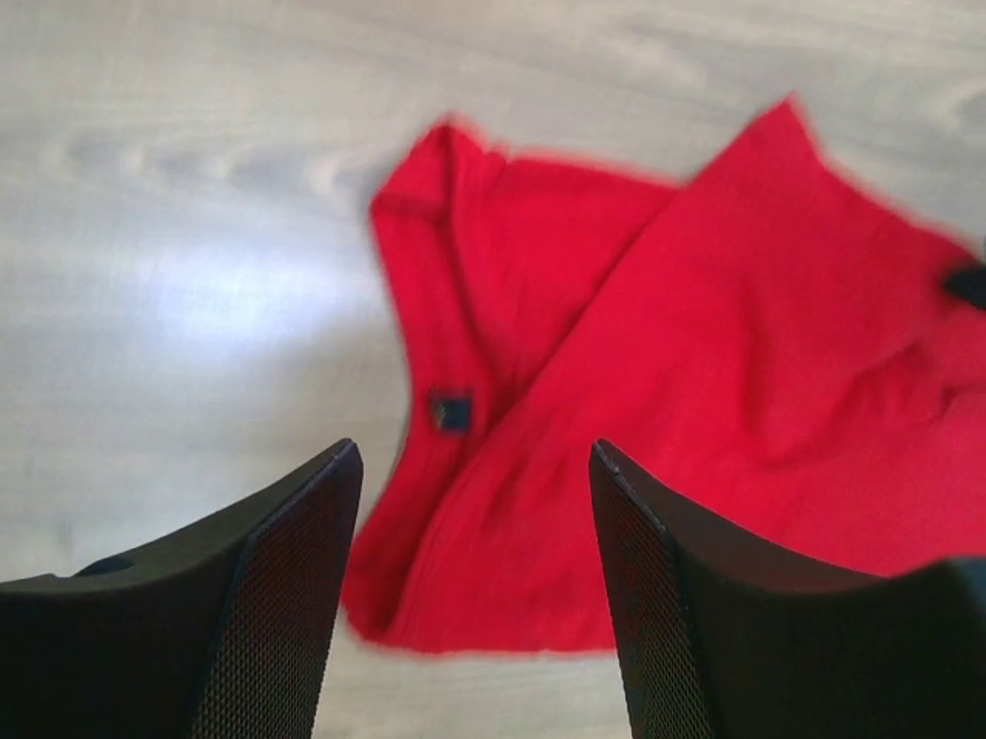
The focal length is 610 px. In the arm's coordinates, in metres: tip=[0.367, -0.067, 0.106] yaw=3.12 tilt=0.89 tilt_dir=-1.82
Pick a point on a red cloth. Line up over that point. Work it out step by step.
Red cloth: pixel (747, 324)
Where the gripper would land: (420, 422)
Gap right in the image ≈ 0.144 m
Gap up in the image ≈ 0.040 m
Image right, in the arm's axes = (cos(yaw), sin(yaw)) = (cos(3.12), sin(3.12)) = (-1.000, 0.022)
Image up, in the arm's axes = (-sin(yaw), cos(yaw)) = (-0.022, -1.000)
Move = gap right × image right + gap up × image up = 0.144 × (-1.000, 0.022) + 0.040 × (-0.022, -1.000) = (-0.145, -0.037) m
New position = tip + move = (0.367, -0.067) + (-0.145, -0.037) = (0.222, -0.104) m
Length of the move = √((-0.145)² + (-0.037)²) = 0.150 m
Lined up to begin with (within 0.02 m)? 0.150 ≥ 0.02, so no
